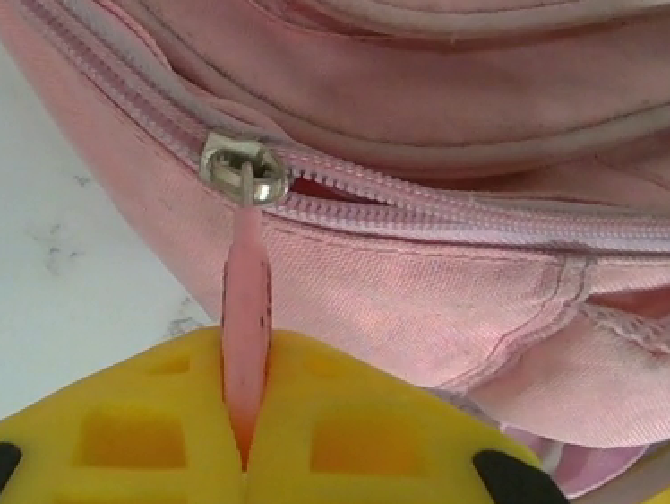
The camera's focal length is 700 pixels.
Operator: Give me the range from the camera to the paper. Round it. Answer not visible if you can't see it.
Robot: not visible
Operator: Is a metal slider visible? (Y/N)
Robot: Y
